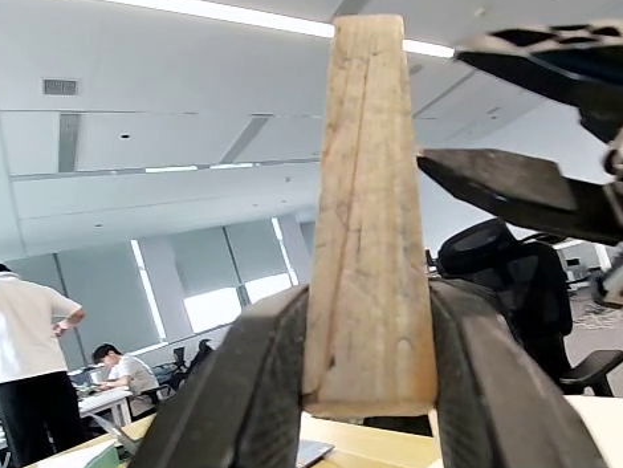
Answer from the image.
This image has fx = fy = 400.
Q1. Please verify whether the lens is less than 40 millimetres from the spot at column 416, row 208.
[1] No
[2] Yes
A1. 1

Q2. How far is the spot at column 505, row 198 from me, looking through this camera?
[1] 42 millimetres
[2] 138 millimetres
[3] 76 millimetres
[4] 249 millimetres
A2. 2

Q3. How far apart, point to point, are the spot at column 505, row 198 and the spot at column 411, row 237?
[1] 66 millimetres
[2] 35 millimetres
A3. 1

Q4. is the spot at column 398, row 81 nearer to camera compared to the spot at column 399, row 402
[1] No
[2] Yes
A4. 1

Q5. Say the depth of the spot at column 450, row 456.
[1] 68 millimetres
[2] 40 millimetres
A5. 1

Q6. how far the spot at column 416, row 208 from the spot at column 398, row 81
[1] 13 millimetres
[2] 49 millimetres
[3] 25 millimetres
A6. 2

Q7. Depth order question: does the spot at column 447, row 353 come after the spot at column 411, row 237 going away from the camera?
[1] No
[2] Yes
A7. 1

